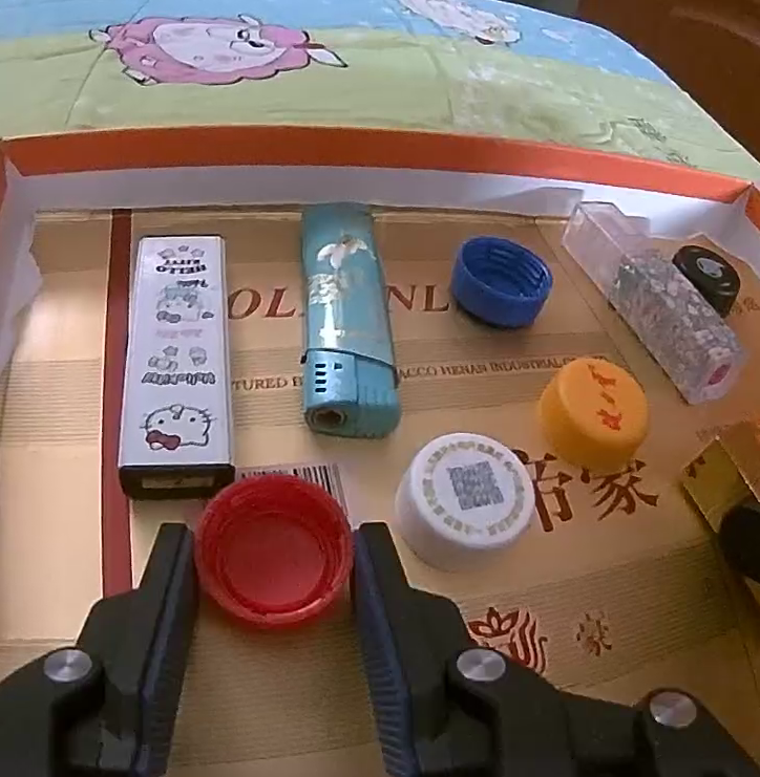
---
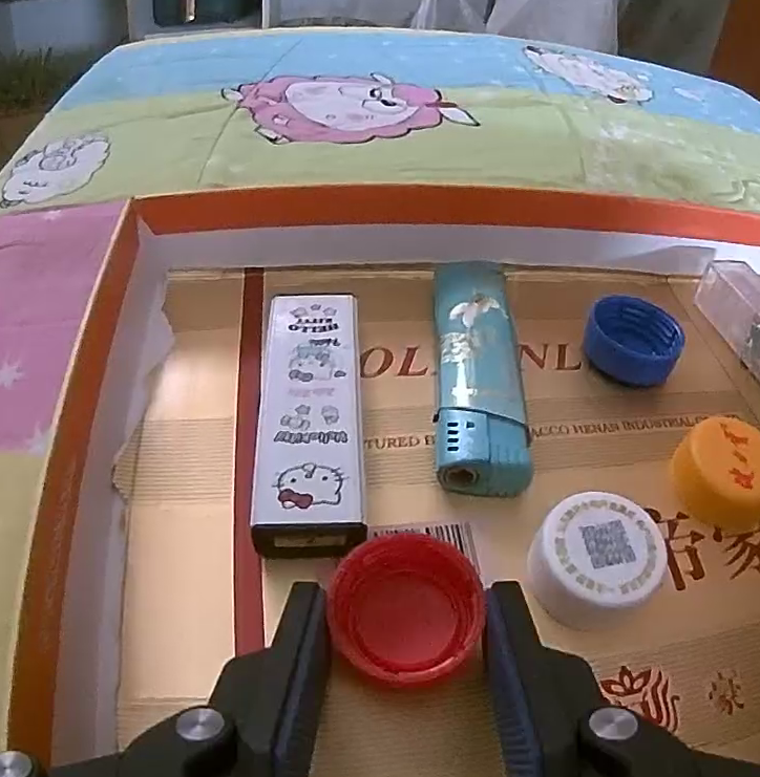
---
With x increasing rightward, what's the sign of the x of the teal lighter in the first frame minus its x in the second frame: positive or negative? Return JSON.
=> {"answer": "negative"}
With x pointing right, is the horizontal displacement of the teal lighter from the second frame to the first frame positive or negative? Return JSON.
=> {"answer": "negative"}
